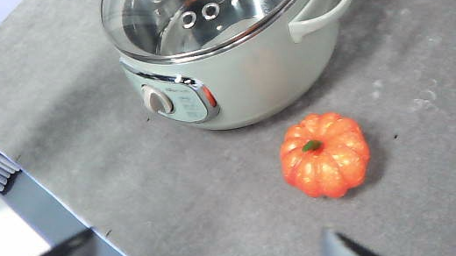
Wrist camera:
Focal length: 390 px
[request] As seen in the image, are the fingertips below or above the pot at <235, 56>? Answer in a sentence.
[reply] The fingertips appear below the pot at <235, 56> in the image.
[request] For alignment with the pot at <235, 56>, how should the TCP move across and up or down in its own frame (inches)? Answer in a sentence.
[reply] Aligning the claw with the pot at <235, 56> in gripper coordinates takes 0.9 inches to the right and 1.2 inches up.
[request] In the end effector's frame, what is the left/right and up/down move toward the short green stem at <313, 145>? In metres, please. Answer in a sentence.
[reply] The sideways and vertical offset from the gripper's axis to the short green stem at <313, 145> is 0.095 metres to the right and 0.045 metres down.
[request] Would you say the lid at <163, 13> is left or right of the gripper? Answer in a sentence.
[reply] Relative to my fingers, the lid at <163, 13> is on my left.
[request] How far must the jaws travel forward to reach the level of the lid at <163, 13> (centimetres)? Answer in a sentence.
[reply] Along the gripper's pointing direction, the lid at <163, 13> lies ahead of the fingertips by 43.2 centimetres.
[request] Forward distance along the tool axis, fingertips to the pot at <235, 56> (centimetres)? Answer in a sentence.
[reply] The fingertips would draw even with the pot at <235, 56> after a forward move of 24.9 centimetres.
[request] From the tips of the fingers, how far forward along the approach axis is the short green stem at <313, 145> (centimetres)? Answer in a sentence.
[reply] Ignoring sideways offset, the short green stem at <313, 145> is ahead of the fingertips along the gripper's axis by 22.6 centimetres.
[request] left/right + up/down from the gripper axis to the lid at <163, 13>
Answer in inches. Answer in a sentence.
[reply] To center the lid at <163, 13> on the tool axis, the gripper moves 2.4 inches to the left and 2.6 inches up.
